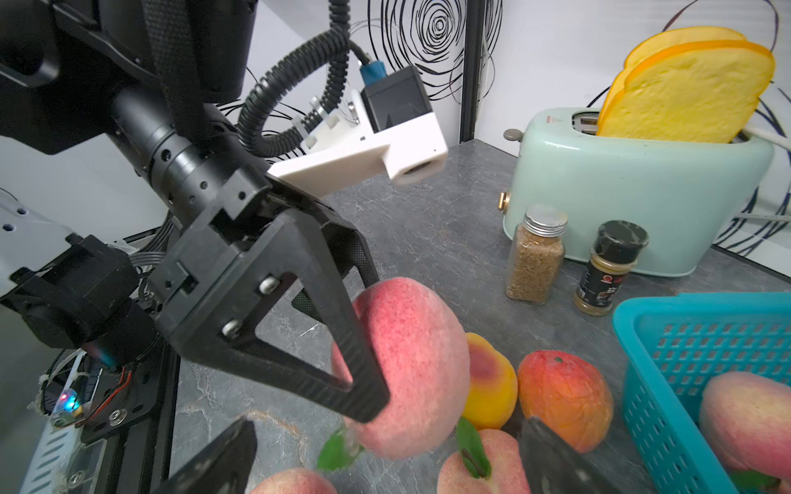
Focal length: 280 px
The gap from the gripper tips to the label at (600, 283) is around 31.7 cm.
Along the camera's viewing axis, the basket at (688, 338) is 22.4 cm out.
Measured left/right from the fingertips, the jar at (537, 254) sits 16.5 cm to the right.
Relative to the gripper, the ribbed metal lid at (545, 220) is on the right.
Relative to the jaws, the side-to-side position of the basket at (688, 338) is 24.4 cm to the right.
